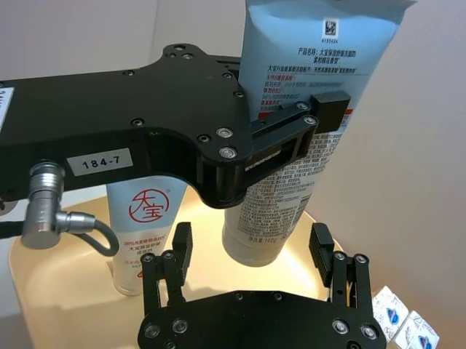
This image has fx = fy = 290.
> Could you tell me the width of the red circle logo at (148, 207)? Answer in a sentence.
I'd estimate 3.6 cm.
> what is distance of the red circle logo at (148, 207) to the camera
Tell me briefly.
Around 27.0 cm.
